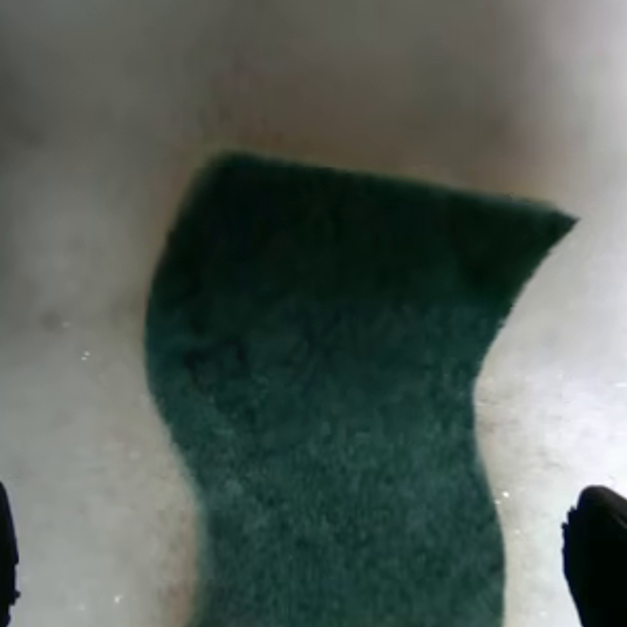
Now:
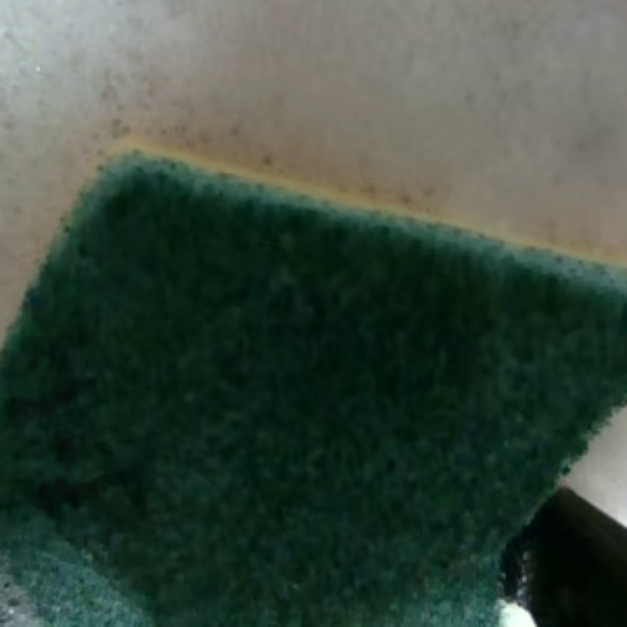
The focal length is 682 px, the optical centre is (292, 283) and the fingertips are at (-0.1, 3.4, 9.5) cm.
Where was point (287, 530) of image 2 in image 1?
[332, 368]
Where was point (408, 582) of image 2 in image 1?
[411, 405]
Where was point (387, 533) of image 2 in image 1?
[394, 369]
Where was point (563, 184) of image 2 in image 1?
[477, 150]
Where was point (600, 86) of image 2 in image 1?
[493, 93]
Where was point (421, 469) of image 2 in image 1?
[410, 327]
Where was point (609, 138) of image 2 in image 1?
[503, 122]
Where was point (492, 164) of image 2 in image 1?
[432, 142]
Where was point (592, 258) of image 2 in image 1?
[502, 195]
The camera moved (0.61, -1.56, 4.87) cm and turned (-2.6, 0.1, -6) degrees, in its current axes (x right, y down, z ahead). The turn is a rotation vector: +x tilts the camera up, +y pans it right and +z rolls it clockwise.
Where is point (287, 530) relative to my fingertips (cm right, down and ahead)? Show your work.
Match in image 1: (332, 368)
Lens distortion: small
With the camera's turn undone = (332, 368) rotated by (2.6, -0.1, 6) degrees = (323, 340)
Parallax in y = 340 − 530 = -190 px
Pixels from centre = 340 − 283 = 57 px
Depth = (focal length × move down − pixels from centre × move ahead) / parallax = (682 × (-1.56) − 57 × 4.87) / (-190) = (-1063.92 − 277.59) / (-190) = -1341.51 / (-190) = 7.1 cm
Right of the camera = (x − centre x) × depth / focal length = (287 − 292) × 7.1 / 682 = -0.1 cm
Down from the camera = (y − centre y) × depth / focal length = (530 − 283) × 7.1 / 682 = 2.6 cm
From the fingertips = (right, down, depth) − fingertips = (-0.1, 2.6, 7.1) − (-0.1, 3.4, 9.5) = (0.0, -0.8, -2.4) cm
Would closing now pinch that exact spot? no
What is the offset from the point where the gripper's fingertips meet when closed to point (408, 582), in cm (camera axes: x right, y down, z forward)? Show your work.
Match in image 1: (411, 405)
Lens distortion: small
With the camera's turn undone = (411, 405) rotated by (2.6, -0.1, 6) degrees = (397, 385)
Parallax in y = 385 − 582 = -197 px
Pixels from centre = 385 − 283 = 102 px
Depth = (focal length × move down − pixels from centre × move ahead) / parallax = (682 × (-1.56) − 102 × 4.87) / (-197) = (-1063.92 − 496.74) / (-197) = -1560.66 / (-197) = 7.9 cm
Right of the camera = (x − centre x) × depth / focal length = (408 − 292) × 7.9 / 682 = 1.3 cm
Down from the camera = (y − centre y) × depth / focal length = (582 − 283) × 7.9 / 682 = 3.5 cm
From the fingertips = (right, down, depth) − fingertips = (1.3, 3.5, 7.9) − (-0.1, 3.4, 9.5) = (1.4, 0.1, -1.6) cm
Would closing now pinch that exact spot? yes
